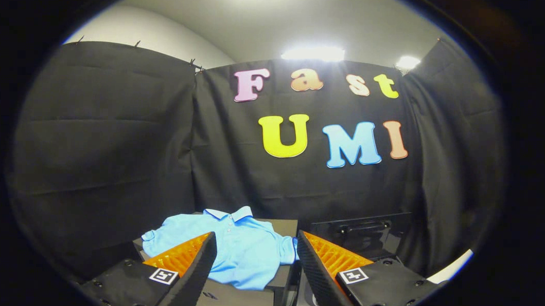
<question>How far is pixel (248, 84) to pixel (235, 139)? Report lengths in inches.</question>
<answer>20.1</answer>
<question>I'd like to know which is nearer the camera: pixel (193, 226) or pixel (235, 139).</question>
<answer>pixel (193, 226)</answer>
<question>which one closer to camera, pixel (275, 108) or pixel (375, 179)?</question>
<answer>pixel (375, 179)</answer>
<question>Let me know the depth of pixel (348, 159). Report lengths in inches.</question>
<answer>38.9</answer>
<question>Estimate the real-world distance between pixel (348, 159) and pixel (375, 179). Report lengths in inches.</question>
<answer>9.6</answer>
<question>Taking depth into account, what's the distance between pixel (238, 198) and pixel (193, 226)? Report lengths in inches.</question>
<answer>26.2</answer>
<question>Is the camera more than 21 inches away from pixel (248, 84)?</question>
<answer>yes</answer>
